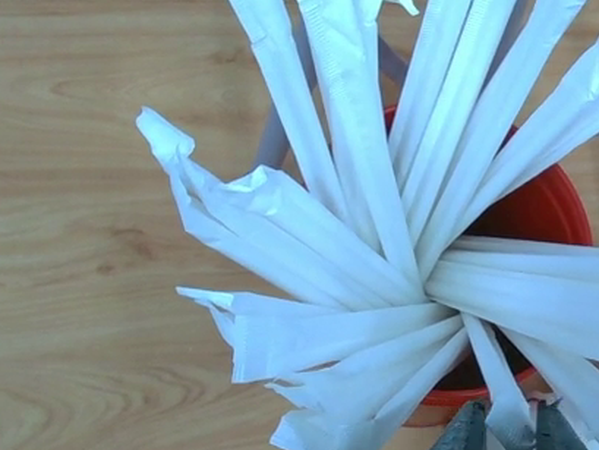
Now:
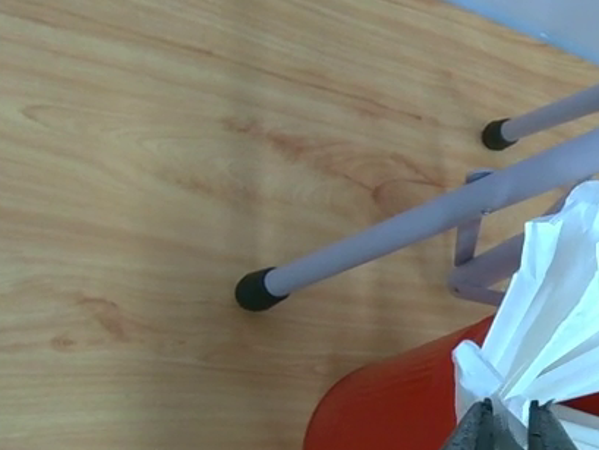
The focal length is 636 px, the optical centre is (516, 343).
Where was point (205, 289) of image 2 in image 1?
hidden
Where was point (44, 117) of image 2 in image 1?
[68, 91]
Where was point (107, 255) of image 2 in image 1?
[131, 192]
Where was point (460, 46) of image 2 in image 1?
out of view
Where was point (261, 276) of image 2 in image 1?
hidden
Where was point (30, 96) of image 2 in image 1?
[55, 76]
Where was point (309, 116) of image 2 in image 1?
hidden
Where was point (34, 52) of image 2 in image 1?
[54, 40]
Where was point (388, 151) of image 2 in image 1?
hidden
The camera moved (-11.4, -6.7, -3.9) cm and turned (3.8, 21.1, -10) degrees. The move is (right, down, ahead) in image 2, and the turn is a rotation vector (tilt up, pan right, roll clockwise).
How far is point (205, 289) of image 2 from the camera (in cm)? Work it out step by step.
Match in image 1: hidden, so can't triangulate
Estimated depth ≈ 31.3 cm
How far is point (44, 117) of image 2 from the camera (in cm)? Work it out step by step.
Match in image 1: (68, 91)
Lens distortion: too large to triangulate
Estimated depth ≈ 28.6 cm
